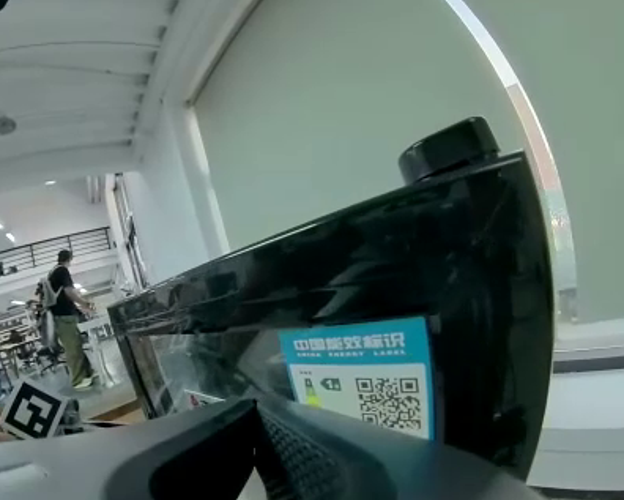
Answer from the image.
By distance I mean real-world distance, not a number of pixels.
direct distance the spot at (196, 261)–the spot at (122, 136): 200 centimeters
the spot at (63, 179) ↔ the spot at (334, 109) distance: 299 centimeters
the spot at (122, 136) distance to camera: 221 centimeters
which nearer the spot at (63, 179) or the spot at (293, 197): The spot at (293, 197)
sensor-to-spot at (334, 109) distance: 113 centimeters
the spot at (278, 71) camera depth: 128 centimeters
depth at the spot at (196, 261): 183 centimeters
point-to-point distance the spot at (293, 197)–the spot at (278, 71): 77 centimeters
